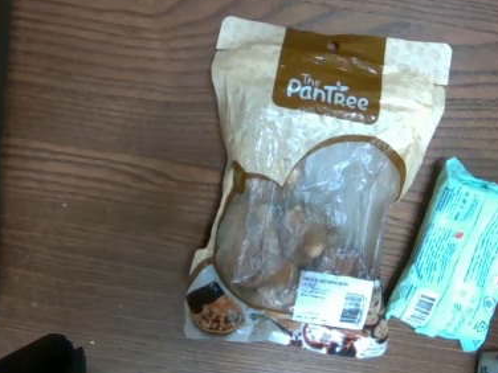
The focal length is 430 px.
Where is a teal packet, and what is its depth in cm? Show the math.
Location: (482, 214)
Edge pixels: (428, 335), (493, 183)
Size in the image = √((493 - 428)² + (335 - 183)²) = 165 px
Physical size ≈ 11.7 cm
Depth = focal length × physical size / size in the image = 430 × 11.7 / 165 = 30.5 cm
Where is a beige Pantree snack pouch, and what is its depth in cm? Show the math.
Location: (331, 99)
Edge pixels: (295, 343), (334, 36)
Size in the image = √((334 - 295)² + (343 - 36)²) = 309 px
Physical size ≈ 21.5 cm
Depth = focal length × physical size / size in the image = 430 × 21.5 / 309 = 29.9 cm
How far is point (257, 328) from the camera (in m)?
0.305
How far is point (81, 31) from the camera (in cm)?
29.8
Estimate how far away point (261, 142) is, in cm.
27.7
